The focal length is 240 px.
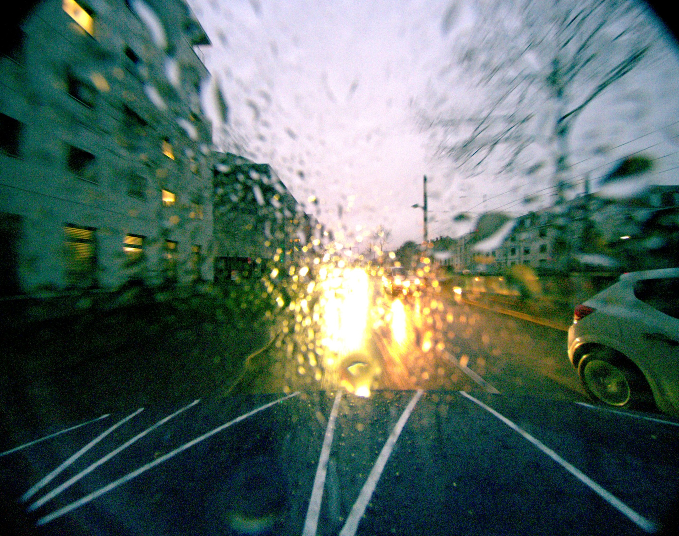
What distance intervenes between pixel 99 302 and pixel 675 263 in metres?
16.5

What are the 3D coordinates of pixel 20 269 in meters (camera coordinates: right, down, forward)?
(-11.94, -0.02, 8.89)

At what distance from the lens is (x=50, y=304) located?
8776 millimetres

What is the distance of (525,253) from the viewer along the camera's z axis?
51292 mm

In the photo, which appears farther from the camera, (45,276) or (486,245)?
(486,245)

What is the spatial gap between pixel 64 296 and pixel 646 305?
16643mm

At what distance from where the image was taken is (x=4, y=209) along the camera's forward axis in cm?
839

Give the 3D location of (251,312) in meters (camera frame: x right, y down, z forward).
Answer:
(-3.14, 1.48, 8.34)

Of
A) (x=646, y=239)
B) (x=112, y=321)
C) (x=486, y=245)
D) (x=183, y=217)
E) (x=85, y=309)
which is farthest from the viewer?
(x=486, y=245)

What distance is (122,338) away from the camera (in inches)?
200

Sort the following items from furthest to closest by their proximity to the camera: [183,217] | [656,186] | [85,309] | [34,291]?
[656,186] → [183,217] → [34,291] → [85,309]

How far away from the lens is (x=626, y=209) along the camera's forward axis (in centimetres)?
3405

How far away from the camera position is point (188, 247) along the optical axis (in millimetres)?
17957

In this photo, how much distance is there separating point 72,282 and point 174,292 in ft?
23.3

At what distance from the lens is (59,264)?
32.8ft

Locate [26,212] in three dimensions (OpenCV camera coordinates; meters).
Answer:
(-11.81, -2.17, 8.96)

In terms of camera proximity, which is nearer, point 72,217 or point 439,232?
point 72,217

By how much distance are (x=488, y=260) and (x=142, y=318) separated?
74.9 m

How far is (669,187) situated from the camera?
37.6 meters

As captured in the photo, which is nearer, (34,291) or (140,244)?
(34,291)

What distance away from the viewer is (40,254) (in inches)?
368

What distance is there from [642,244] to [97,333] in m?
11.5

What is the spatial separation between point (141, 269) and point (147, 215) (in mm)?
3214
